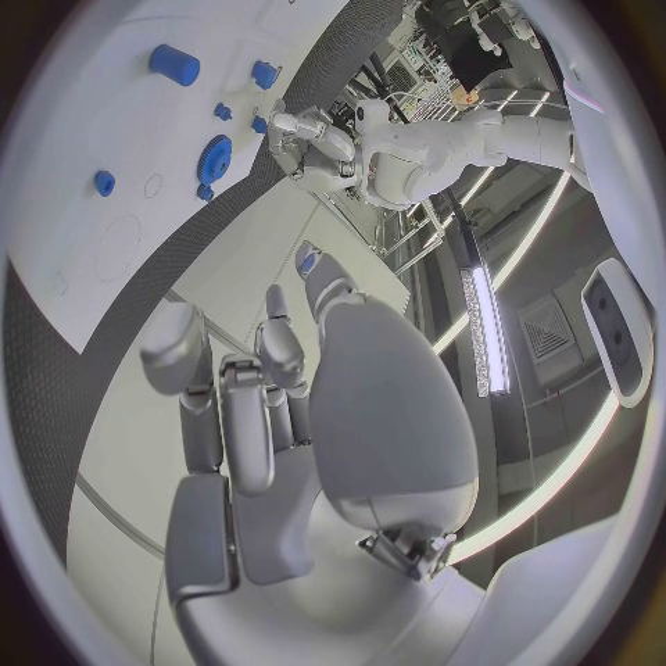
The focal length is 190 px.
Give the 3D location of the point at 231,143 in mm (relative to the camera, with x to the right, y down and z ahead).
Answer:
(-137, -218, 196)

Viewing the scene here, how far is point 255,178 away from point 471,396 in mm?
2613

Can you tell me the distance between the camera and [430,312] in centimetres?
271.8

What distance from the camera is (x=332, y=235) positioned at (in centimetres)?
134.2

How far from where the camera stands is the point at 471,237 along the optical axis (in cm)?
56.9

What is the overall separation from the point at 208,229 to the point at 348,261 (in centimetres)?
117.1

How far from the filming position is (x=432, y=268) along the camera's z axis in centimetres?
296.4

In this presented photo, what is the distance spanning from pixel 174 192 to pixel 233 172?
0.526 feet

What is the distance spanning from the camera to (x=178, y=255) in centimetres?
28.7

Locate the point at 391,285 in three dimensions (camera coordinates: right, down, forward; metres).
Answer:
(0.572, -0.337, 1.574)

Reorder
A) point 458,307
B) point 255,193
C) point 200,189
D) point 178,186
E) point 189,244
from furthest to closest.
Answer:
point 458,307 > point 255,193 > point 189,244 > point 200,189 > point 178,186

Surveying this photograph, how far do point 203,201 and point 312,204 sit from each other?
123.5 cm

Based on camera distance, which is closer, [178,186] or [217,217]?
[178,186]

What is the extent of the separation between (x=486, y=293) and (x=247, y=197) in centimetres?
82.1

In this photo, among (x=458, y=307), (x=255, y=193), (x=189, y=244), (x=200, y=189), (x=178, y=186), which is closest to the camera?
(x=178, y=186)

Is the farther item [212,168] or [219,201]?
[219,201]

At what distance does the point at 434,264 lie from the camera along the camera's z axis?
2.946 meters

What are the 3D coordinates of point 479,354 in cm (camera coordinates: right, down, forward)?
(51.6, 5.8, 51.3)

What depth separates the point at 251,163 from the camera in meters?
0.325

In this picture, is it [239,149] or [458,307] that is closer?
[239,149]

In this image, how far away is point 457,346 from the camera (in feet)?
7.161

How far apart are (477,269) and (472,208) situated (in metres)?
4.013

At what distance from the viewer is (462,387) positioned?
2.004 meters
